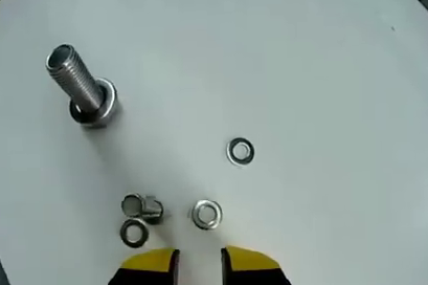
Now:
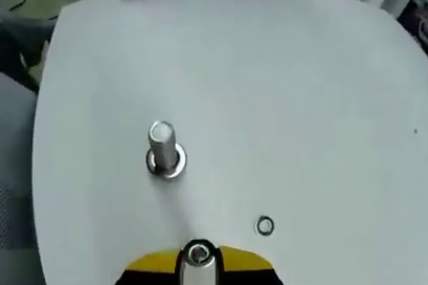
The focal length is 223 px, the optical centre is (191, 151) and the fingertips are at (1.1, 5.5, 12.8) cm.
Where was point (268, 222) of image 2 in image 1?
[245, 145]
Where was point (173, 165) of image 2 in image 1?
[100, 102]
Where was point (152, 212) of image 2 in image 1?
[94, 168]
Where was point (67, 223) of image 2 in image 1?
[17, 214]
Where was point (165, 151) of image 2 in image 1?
[76, 81]
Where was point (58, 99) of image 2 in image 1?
out of view
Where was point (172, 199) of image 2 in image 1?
[113, 143]
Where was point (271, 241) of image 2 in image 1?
[254, 171]
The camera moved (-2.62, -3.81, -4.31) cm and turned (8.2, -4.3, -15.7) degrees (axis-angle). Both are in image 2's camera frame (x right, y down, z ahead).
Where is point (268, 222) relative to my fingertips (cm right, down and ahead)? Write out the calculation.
In image 1: (245, 145)
Lens distortion: too large to triangulate
Depth: about 19.1 cm
Right of the camera: about 7.2 cm
Down from the camera: about 6.6 cm
From the fingertips = (right, down, depth) - fingertips = (7.2, 6.6, 19.1) - (1.1, 5.5, 12.8) = (6.1, 1.1, 6.3) cm
Between the fingers? no
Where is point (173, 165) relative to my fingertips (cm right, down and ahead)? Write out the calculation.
In image 1: (100, 102)
Lens distortion: too large to triangulate
Depth: about 19.1 cm
Right of the camera = (x - centre x) * depth / focal length = (173 - 191) * 19.1 / 223 = -1.5 cm
Down from the camera = (y - centre y) * depth / focal length = (165 - 151) * 19.1 / 223 = 1.2 cm
From the fingertips = (right, down, depth) - fingertips = (-1.5, 1.2, 19.1) - (1.1, 5.5, 12.8) = (-2.6, -4.3, 6.3) cm
Between the fingers? no
